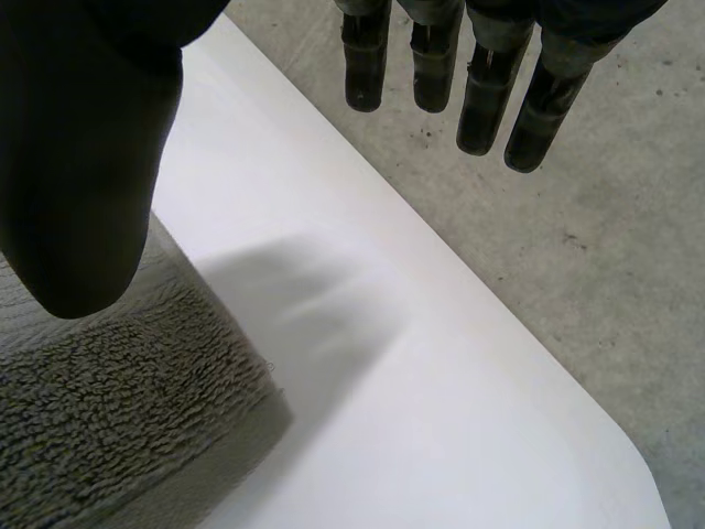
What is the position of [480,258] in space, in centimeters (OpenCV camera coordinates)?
(16.2, -0.3, 53.0)

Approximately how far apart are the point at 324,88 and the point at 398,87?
10.2 centimetres

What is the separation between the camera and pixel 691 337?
0.455 m

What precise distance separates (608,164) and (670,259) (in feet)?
0.385

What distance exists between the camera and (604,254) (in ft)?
1.553

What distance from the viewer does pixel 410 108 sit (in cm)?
52.8

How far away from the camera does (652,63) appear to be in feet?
1.379

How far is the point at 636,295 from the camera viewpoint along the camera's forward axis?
46.9 centimetres

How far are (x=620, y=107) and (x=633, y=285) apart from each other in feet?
0.620

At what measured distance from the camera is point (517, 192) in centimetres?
49.8

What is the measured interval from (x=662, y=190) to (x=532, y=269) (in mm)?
150

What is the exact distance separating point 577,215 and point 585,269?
6.2cm

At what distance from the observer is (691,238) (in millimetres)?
437

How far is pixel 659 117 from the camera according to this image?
427mm

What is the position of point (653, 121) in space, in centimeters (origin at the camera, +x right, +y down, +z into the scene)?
(30.5, -13.9, 43.0)

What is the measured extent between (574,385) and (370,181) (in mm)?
336

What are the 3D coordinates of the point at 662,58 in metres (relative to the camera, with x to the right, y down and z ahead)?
(0.304, -0.196, 0.417)

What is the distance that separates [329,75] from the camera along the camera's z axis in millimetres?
562
